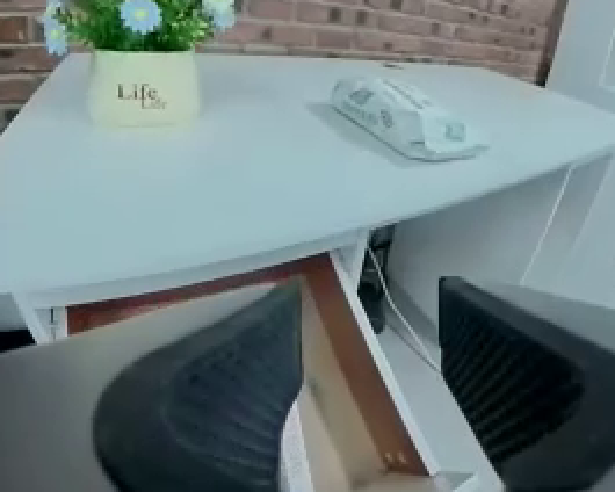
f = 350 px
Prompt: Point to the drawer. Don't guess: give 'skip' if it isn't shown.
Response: (356, 409)

